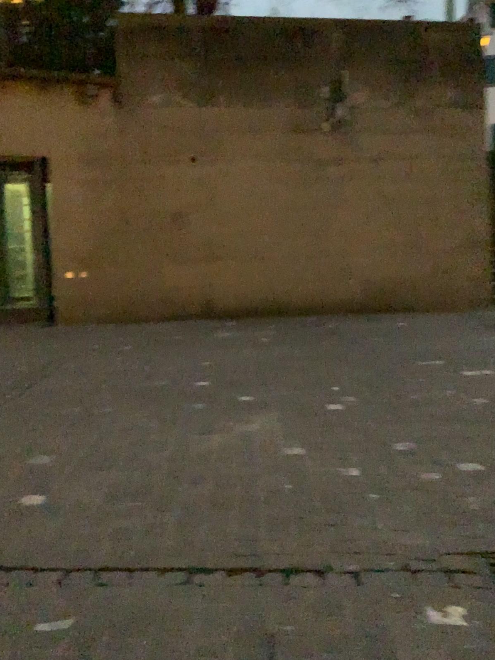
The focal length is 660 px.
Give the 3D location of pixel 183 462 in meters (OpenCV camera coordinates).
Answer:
(-0.31, 0.64, 3.25)

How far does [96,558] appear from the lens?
7.61 ft

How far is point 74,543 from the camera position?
243cm

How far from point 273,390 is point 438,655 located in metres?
2.87

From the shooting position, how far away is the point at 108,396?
4429 millimetres

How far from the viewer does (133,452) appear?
3.37 metres

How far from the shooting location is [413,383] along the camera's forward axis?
457cm

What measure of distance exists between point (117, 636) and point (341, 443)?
6.06 ft

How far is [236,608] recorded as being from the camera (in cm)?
199

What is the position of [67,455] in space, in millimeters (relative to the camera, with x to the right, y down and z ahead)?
(-887, 624, 3328)

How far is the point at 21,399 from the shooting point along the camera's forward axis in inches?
173

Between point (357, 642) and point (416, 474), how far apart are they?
1.33 m

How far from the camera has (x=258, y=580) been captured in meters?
2.16

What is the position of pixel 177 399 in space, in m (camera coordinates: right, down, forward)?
(-0.46, 0.46, 4.35)

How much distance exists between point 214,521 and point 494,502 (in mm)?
1137

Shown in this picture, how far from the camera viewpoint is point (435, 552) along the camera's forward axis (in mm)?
2330
